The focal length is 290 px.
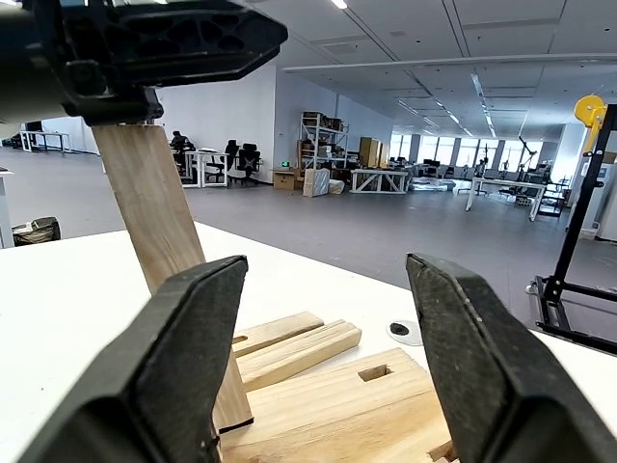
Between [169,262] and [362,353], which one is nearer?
[169,262]

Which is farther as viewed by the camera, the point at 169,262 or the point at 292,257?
the point at 292,257

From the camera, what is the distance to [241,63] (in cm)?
11.9

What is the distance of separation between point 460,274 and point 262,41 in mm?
115

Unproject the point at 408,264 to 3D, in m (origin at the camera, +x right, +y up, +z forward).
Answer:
(0.030, -0.006, 0.099)

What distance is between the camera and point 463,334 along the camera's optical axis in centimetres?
6.3

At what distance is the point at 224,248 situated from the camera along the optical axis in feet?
2.122

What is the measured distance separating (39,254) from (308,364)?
58.5cm

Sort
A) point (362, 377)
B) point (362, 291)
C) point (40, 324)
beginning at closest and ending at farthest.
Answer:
point (362, 377), point (40, 324), point (362, 291)

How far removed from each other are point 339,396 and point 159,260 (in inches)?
7.20

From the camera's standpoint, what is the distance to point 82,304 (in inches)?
15.83

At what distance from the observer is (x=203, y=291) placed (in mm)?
72

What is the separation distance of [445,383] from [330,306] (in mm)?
376

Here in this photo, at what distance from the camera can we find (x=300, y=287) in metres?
0.493

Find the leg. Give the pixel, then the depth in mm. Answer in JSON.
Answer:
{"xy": [159, 217], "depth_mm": 140}

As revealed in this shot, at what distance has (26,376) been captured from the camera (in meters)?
0.277

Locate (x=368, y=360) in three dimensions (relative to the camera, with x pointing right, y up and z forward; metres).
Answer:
(0.048, -0.114, 0.293)

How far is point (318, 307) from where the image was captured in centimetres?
43.8
